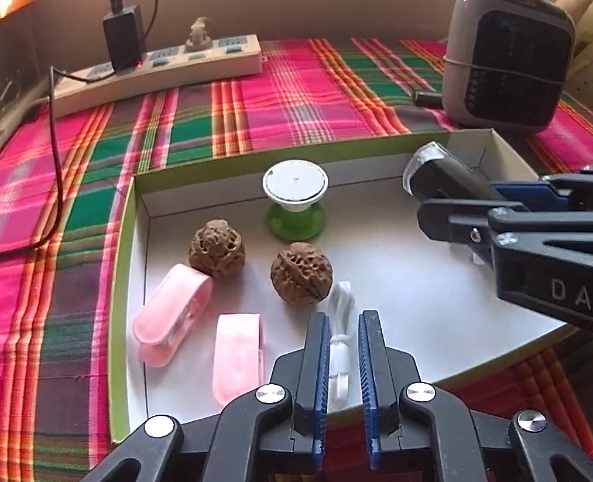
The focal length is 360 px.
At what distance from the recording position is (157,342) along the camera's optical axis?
5.33 inches

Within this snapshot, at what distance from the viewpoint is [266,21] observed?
0.47 metres

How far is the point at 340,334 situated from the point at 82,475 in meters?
0.14

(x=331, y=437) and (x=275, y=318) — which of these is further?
(x=275, y=318)

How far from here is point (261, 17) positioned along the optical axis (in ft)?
1.53

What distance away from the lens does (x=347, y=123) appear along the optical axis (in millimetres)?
285

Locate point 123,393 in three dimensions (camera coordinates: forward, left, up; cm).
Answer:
(11.9, 6.8, -5.8)

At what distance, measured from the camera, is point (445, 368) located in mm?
148

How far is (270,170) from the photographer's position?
191 mm

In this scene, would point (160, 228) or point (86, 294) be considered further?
point (160, 228)

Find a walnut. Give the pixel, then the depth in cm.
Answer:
[301, 273], 15.8 cm

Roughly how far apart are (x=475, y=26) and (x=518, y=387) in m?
0.25

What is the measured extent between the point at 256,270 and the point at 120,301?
0.238 ft

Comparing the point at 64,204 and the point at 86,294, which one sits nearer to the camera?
the point at 86,294

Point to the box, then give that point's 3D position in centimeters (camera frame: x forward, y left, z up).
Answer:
(131, 242), at (17.3, 8.6, -0.1)

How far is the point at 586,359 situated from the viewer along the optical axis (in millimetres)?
141

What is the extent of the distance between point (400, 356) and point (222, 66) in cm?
34.8

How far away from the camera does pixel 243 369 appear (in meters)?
0.13

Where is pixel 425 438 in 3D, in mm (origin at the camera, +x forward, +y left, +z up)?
(66, -27, -43)

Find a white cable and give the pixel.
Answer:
[339,348]
